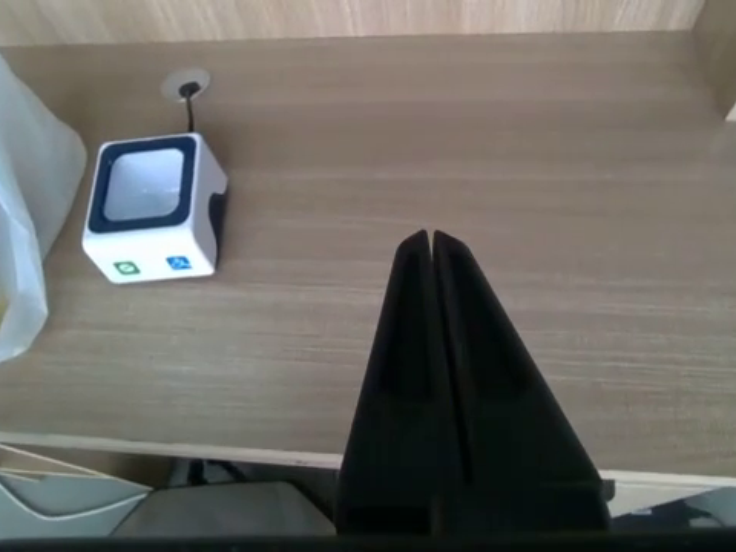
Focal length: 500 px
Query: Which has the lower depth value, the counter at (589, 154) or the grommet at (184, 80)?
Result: It looks like the counter is nearer.
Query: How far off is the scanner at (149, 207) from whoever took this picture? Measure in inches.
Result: Somewhere near 16.5 inches.
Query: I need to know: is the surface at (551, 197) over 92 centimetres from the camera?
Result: no
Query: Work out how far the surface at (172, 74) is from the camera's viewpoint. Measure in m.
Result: Estimated at 0.606 metres.
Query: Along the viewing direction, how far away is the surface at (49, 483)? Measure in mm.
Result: Somewhere near 1090 millimetres.
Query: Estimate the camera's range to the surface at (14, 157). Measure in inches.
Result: Its depth is about 17.2 inches.
